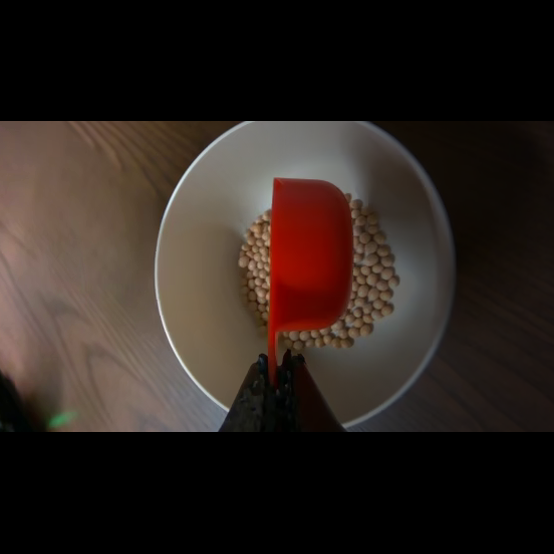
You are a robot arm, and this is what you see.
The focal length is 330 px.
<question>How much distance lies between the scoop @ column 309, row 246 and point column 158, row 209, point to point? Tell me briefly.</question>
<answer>Roughly 29.3 centimetres.</answer>
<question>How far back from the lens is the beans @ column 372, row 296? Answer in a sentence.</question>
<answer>It's 20.6 centimetres away.</answer>
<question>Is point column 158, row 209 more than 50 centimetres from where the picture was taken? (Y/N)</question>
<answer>N.</answer>
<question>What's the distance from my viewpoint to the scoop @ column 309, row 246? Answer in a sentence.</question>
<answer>The scoop @ column 309, row 246 sits about 9.5 centimetres away.</answer>
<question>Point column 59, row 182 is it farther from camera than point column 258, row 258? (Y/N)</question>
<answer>Y.</answer>
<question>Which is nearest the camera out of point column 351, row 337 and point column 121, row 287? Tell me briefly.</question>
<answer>Looks like point column 351, row 337.</answer>
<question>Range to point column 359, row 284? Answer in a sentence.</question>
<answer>That's 21.0 centimetres.</answer>
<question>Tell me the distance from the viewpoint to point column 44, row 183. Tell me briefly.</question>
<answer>44.1 centimetres from the camera.</answer>
